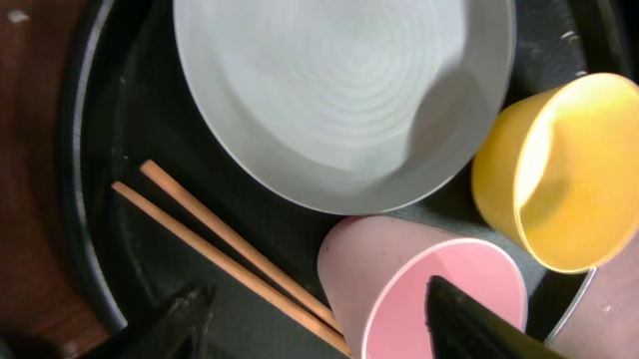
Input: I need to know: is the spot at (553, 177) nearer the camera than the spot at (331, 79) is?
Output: no
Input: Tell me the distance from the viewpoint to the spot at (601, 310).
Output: roughly 29.6 cm
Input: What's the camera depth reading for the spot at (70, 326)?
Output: roughly 16.0 cm
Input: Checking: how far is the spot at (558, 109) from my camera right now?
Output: roughly 22.4 cm
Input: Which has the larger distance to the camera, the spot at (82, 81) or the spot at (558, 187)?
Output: the spot at (558, 187)
